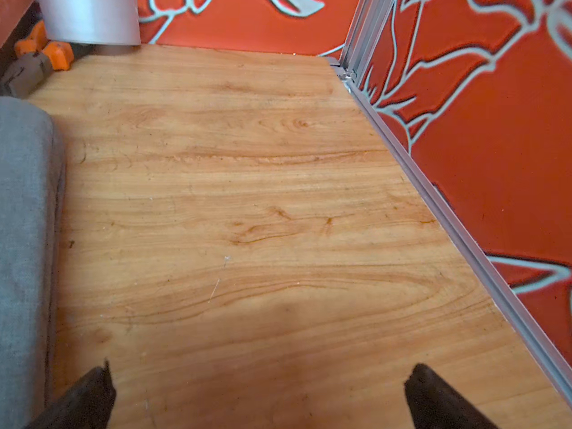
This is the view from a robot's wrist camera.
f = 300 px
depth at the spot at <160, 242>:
21.2 cm.
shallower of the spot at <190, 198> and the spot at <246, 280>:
The spot at <246, 280>.
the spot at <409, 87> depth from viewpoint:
41.8 cm.
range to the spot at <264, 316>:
19.7 cm.
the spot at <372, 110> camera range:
46.2 cm.
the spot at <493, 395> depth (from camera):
21.6 cm.
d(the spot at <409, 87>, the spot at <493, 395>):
33.9 cm.
